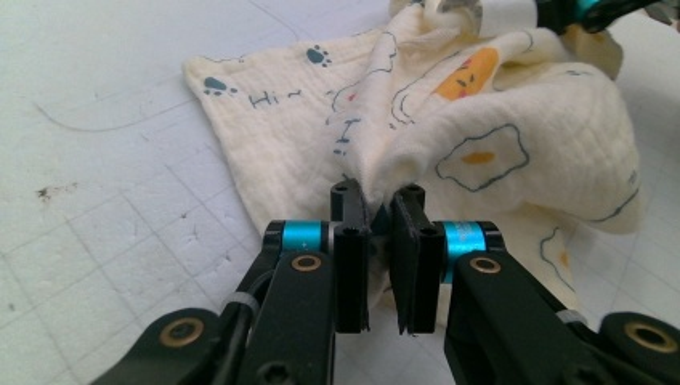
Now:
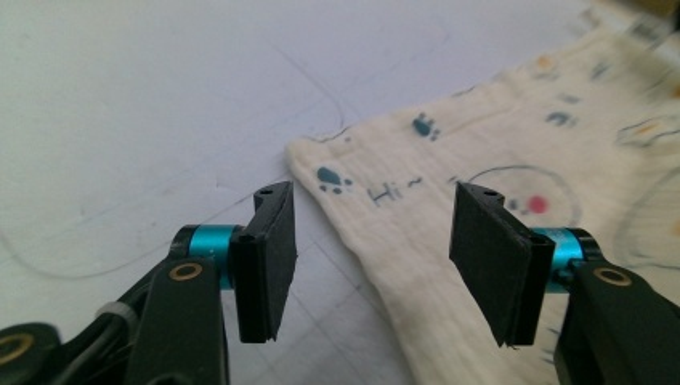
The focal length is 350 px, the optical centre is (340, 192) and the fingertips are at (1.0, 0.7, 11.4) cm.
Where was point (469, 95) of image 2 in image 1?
[364, 36]
